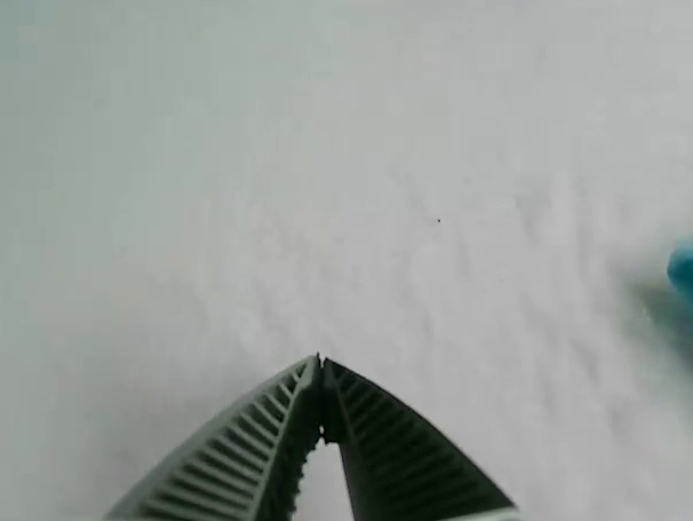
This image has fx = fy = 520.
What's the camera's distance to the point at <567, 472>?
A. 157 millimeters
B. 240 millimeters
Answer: A.
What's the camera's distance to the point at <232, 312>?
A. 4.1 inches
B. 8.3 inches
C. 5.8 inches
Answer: B.
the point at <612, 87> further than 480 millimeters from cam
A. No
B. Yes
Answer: A.
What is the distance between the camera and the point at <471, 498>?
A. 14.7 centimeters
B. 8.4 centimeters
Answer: B.
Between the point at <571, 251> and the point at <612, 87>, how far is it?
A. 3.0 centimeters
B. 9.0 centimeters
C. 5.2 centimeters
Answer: B.
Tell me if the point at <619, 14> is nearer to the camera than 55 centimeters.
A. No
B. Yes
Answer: B.
